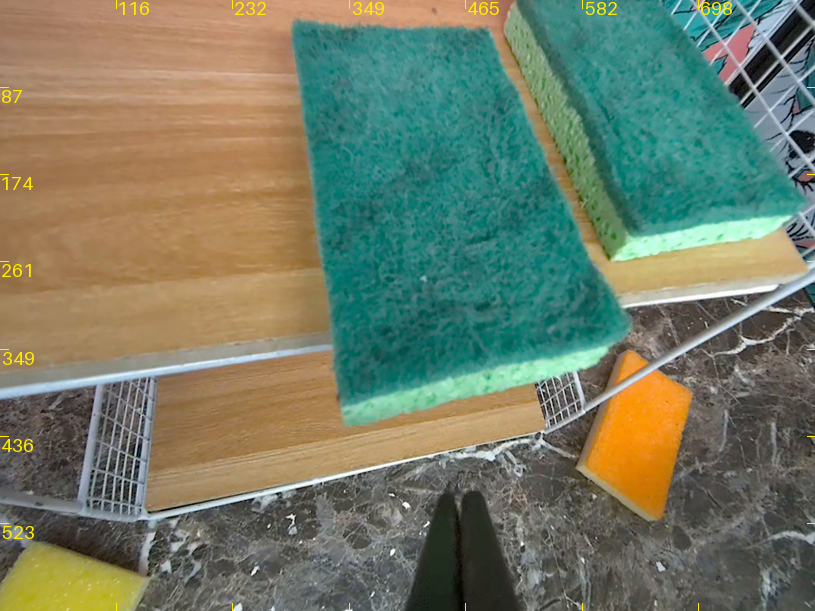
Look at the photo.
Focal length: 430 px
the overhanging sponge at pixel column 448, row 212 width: 6.7 centimeters
